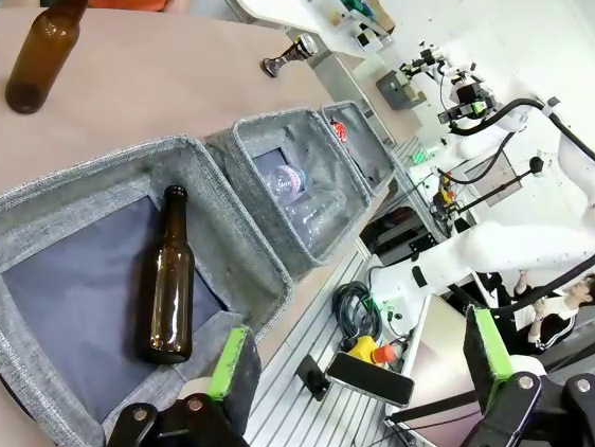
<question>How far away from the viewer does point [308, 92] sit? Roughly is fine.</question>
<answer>~100 cm</answer>
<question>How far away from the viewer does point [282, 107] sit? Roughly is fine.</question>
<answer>~83 cm</answer>
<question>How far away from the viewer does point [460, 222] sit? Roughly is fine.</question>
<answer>~202 cm</answer>
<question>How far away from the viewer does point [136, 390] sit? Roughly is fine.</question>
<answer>~31 cm</answer>
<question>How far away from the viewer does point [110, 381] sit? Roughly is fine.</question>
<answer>~30 cm</answer>
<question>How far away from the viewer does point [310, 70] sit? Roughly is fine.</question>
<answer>~110 cm</answer>
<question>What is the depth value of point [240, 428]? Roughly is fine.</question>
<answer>~10 cm</answer>
